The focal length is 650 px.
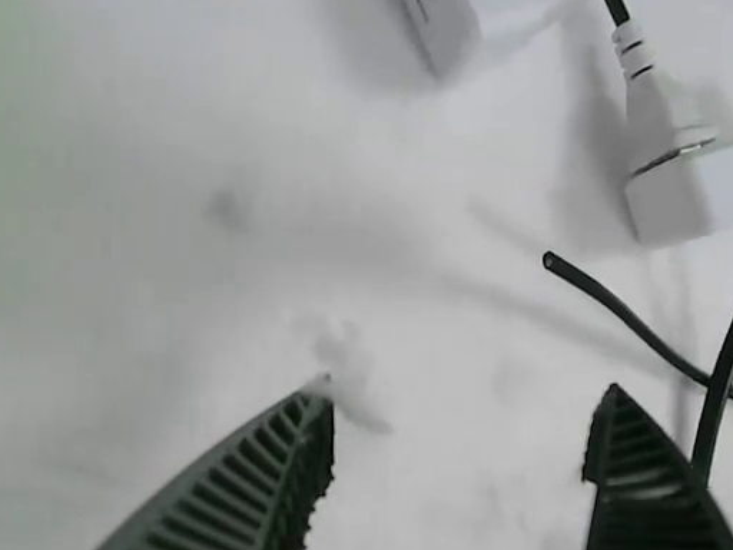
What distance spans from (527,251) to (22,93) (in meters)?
0.13

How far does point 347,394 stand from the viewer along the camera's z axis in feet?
0.53

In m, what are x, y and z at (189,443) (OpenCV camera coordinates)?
(-0.042, 0.040, 0.153)

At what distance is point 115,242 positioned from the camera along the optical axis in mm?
147

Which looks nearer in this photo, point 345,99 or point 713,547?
point 713,547

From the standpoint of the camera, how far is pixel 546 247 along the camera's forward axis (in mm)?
173

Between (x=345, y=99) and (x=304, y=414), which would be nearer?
(x=304, y=414)

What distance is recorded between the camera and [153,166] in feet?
0.48

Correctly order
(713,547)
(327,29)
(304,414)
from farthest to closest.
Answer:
(327,29), (304,414), (713,547)

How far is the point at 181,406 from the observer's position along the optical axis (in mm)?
153

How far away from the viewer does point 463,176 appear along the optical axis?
167mm

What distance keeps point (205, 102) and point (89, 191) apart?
3.3 centimetres

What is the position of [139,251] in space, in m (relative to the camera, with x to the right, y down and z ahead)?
(-0.052, -0.005, 0.148)

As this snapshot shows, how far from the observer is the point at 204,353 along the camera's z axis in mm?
153

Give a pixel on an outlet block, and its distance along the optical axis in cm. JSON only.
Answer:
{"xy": [730, 182], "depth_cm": 16.2}

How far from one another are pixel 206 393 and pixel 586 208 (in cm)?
10.9

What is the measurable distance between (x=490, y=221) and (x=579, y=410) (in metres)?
0.06

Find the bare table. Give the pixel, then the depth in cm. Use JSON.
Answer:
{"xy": [130, 225], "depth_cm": 14.7}

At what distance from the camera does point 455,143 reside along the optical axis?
167 mm
